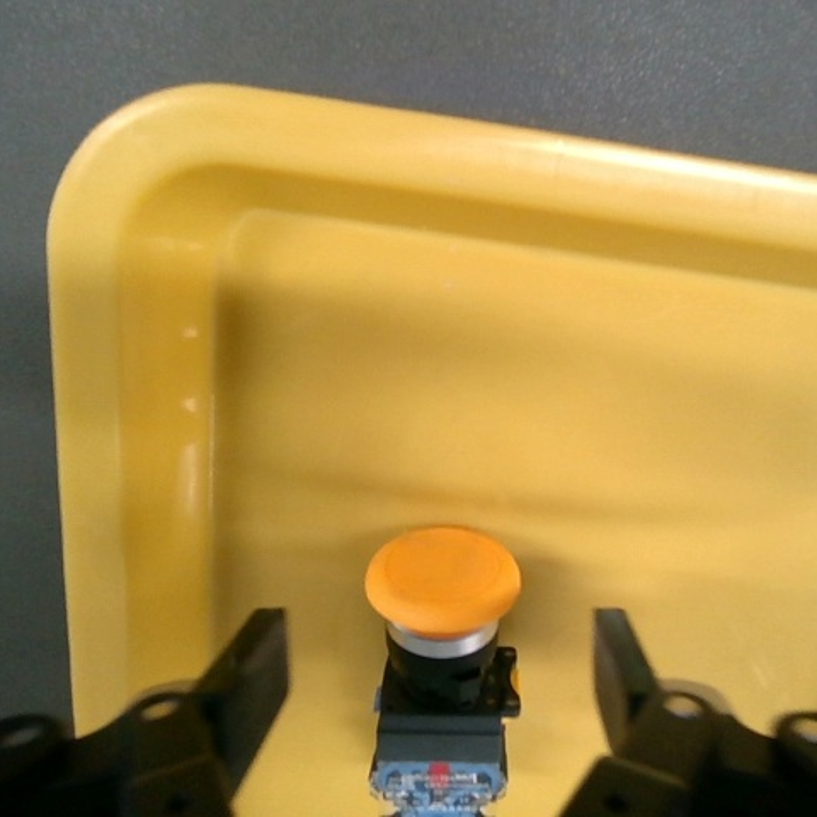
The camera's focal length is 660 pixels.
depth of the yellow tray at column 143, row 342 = 143 millimetres
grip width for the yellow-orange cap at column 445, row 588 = 38 millimetres
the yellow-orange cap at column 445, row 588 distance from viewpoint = 158 millimetres
